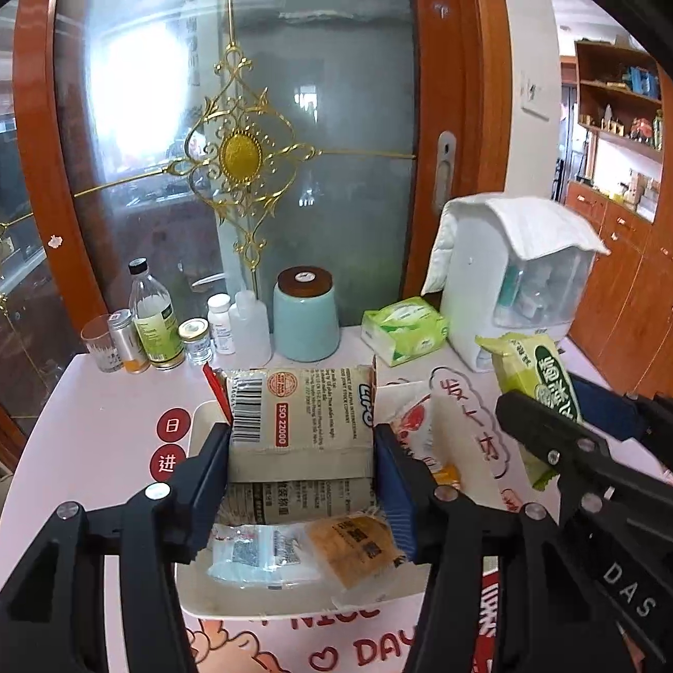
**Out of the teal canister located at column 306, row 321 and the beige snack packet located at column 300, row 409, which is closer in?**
The beige snack packet

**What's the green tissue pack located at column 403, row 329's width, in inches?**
4.0 in

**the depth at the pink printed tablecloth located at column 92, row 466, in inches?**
15.1 in

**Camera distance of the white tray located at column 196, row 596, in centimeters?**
21.9 cm

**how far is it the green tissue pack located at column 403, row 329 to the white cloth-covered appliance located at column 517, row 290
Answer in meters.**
0.216 m

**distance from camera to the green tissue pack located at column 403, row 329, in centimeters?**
50.5 cm

